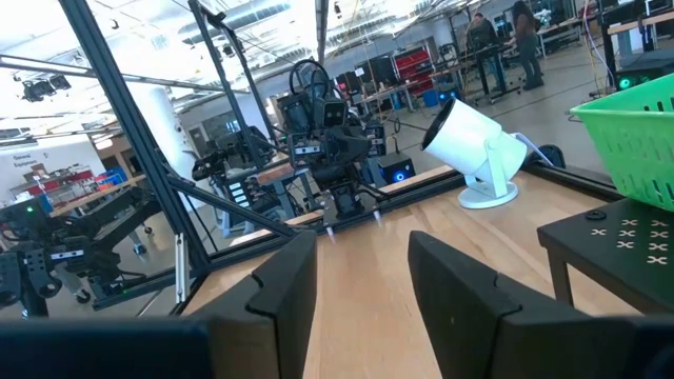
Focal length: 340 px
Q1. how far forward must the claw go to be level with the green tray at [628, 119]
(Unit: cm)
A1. 7.3cm

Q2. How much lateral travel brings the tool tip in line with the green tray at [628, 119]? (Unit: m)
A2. right 0.134m

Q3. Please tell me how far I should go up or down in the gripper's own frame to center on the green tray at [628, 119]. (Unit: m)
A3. up 0.028m

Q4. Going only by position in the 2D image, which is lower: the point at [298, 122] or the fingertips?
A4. the fingertips

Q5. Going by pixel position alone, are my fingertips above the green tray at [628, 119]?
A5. no

